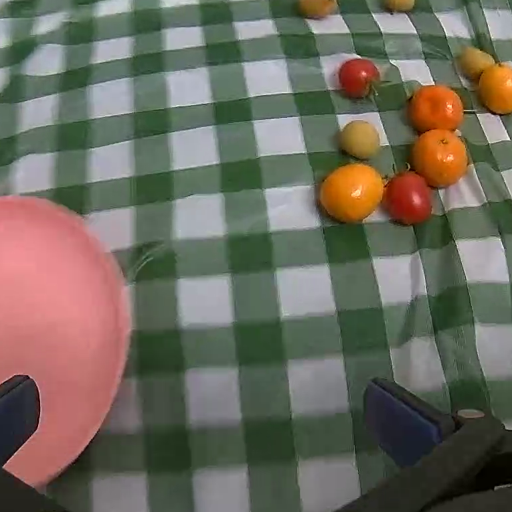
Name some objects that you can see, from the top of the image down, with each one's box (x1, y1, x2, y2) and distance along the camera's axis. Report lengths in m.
- small green-yellow fruit: [457, 47, 496, 83]; 0.341 m
- red cherry tomato: [338, 58, 381, 99]; 0.333 m
- orange cherry tomato: [408, 85, 464, 133]; 0.310 m
- small green-yellow fruit: [339, 120, 381, 160]; 0.317 m
- orange cherry tomato: [411, 129, 468, 187]; 0.293 m
- orange cherry tomato: [319, 163, 384, 222]; 0.295 m
- red cherry tomato: [383, 171, 432, 225]; 0.291 m

